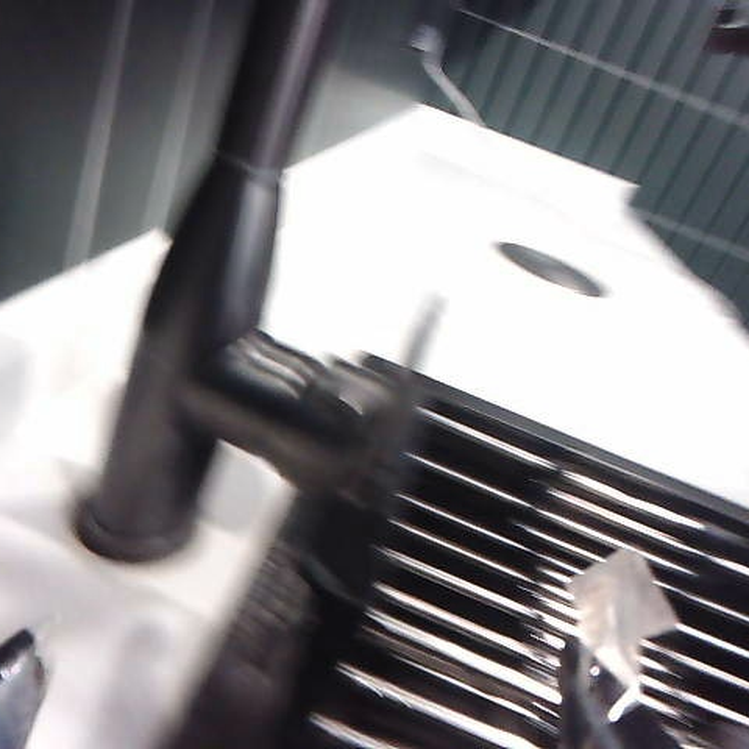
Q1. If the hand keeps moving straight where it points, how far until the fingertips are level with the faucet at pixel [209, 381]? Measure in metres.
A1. Around 0.120 metres

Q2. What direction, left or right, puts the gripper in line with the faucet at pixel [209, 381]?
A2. Left

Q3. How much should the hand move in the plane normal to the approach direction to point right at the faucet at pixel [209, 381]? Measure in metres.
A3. Left by 0.038 metres, then down by 0.025 metres

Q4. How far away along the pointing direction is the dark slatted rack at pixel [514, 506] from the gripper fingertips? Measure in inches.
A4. Around 11.4 inches

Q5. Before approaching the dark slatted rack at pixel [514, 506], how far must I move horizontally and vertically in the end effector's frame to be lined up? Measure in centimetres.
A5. Right by 10.3 centimetres, then down by 21.1 centimetres

